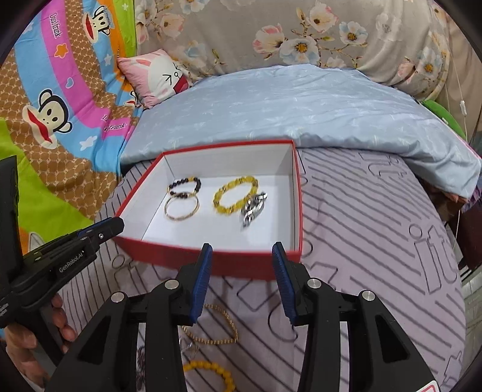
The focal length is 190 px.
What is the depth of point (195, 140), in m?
0.380
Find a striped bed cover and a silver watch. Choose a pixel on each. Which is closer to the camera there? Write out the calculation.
Striped bed cover: pixel (376, 241), depth ≈ 18.8 cm
Silver watch: pixel (255, 208), depth ≈ 25.4 cm
Depths: 18.8 < 25.4
Closer to the camera: striped bed cover
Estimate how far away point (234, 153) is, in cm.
29.2
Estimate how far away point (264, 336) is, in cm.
15.0
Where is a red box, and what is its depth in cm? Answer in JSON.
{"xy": [231, 263], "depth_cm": 16.6}
